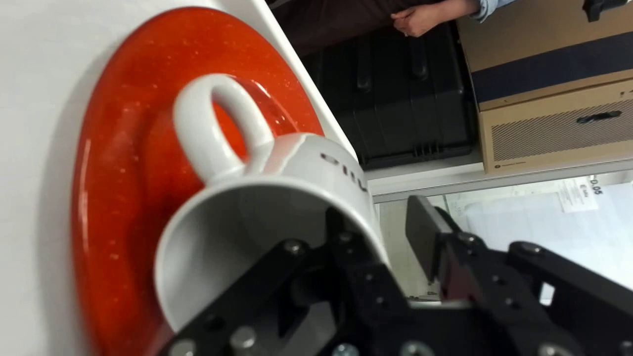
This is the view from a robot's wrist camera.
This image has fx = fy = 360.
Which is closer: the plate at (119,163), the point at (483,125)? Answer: plate at (119,163)
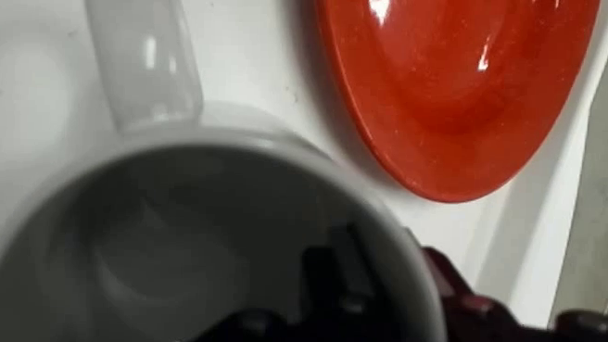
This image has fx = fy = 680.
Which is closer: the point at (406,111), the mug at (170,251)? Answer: mug at (170,251)
